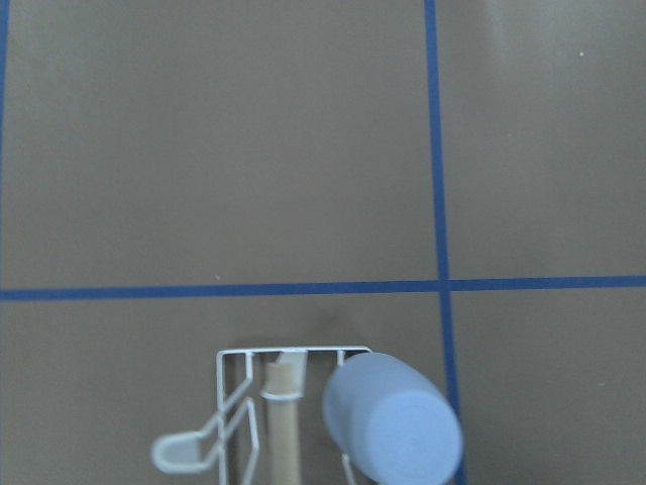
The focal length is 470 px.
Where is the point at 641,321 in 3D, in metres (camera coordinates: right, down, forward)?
(0.280, 0.068, 0.411)

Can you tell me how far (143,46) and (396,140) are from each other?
245 mm

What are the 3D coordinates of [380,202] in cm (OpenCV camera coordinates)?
(5.1, -3.7, 41.7)

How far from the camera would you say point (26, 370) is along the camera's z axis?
1.327 feet

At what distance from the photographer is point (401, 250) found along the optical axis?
16.31 inches

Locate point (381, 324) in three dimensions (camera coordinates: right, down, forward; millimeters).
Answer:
(51, 70, 409)

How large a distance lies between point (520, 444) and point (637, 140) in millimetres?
290

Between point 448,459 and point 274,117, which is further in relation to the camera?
point 274,117

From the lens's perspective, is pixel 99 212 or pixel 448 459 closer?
pixel 448 459

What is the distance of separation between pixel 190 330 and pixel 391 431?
22.0cm

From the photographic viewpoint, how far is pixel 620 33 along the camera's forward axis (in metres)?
0.431

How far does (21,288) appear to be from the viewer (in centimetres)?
40.9

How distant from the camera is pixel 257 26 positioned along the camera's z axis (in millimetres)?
428

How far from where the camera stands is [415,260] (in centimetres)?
41.4

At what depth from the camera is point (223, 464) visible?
0.397 metres

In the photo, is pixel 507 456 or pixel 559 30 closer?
pixel 507 456

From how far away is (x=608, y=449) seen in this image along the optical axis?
15.84 inches

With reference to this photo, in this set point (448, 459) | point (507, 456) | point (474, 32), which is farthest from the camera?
point (474, 32)

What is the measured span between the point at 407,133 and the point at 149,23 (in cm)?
25.6

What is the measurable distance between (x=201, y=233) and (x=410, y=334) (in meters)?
0.204

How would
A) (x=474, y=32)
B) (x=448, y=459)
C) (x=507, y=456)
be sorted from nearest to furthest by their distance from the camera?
(x=448, y=459) < (x=507, y=456) < (x=474, y=32)

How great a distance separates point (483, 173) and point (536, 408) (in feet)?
0.689

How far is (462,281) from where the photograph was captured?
1.354ft
